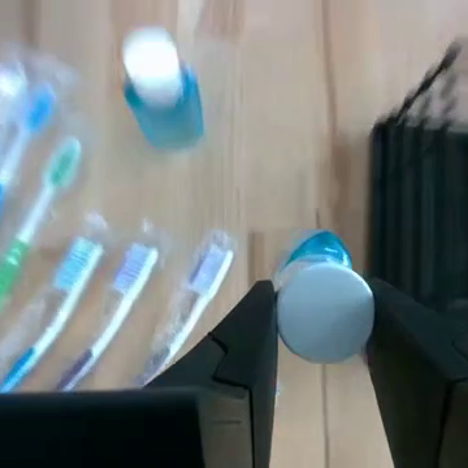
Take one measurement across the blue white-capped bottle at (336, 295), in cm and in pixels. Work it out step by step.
True span ≈ 2.1 cm
Edges: (277, 301), (372, 292)
Span in the image = √((372 − 277)² + (301 − 292)²) = 95 px
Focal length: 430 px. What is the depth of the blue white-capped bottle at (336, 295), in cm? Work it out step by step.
Depth = focal length × true span ÷ span in the image = 430 × 2.1 ÷ 95 = 9.5 cm
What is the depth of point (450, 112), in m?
0.295
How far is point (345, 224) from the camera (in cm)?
27.5
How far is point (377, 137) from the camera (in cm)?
28.0
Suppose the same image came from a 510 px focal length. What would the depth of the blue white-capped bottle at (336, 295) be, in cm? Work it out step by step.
Depth = focal length × true span ÷ span in the image = 510 × 2.1 ÷ 95 = 11.3 cm
